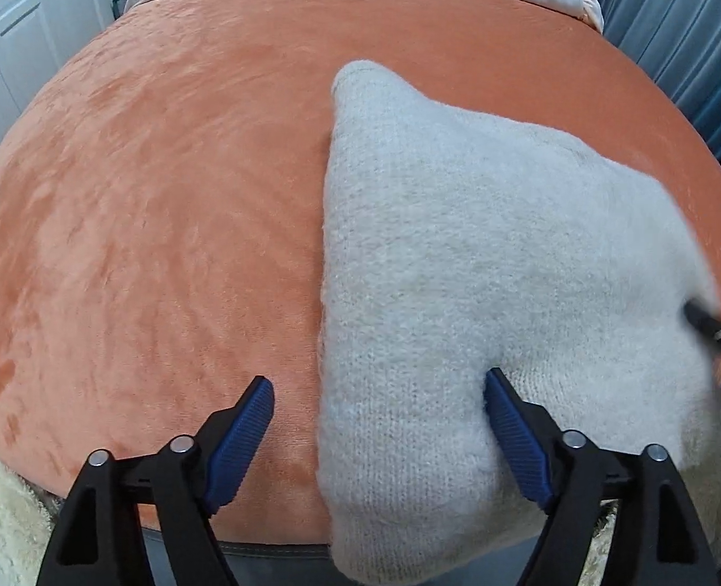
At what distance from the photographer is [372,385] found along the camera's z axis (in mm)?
102

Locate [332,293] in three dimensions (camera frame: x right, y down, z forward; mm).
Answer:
(-11, 0, 125)

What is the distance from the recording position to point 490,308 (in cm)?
11.7

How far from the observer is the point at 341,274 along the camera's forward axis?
124mm

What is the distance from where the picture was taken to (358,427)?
9.8 cm

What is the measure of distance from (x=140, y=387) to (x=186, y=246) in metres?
0.089

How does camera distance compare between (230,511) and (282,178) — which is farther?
(282,178)

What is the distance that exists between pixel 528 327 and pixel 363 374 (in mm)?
70

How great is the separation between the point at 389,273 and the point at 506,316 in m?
0.049

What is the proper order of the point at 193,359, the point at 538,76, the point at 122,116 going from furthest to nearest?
the point at 538,76 > the point at 122,116 > the point at 193,359

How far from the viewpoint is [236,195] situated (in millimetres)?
197

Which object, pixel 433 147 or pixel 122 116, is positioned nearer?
pixel 433 147

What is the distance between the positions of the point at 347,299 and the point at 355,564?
0.331 ft

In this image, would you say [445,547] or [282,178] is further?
[282,178]

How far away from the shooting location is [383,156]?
0.451 feet

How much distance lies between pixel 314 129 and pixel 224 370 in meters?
0.185

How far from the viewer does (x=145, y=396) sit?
0.141m

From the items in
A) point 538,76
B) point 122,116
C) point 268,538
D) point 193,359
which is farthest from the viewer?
point 538,76

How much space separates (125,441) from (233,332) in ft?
0.303

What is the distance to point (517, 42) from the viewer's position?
0.396 m

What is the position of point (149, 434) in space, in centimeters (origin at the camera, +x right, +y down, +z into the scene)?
(-11.2, 7.4, 13.2)

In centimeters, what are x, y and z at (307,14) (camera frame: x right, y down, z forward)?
(-8.6, -42.1, 35.2)

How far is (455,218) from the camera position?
0.126 meters
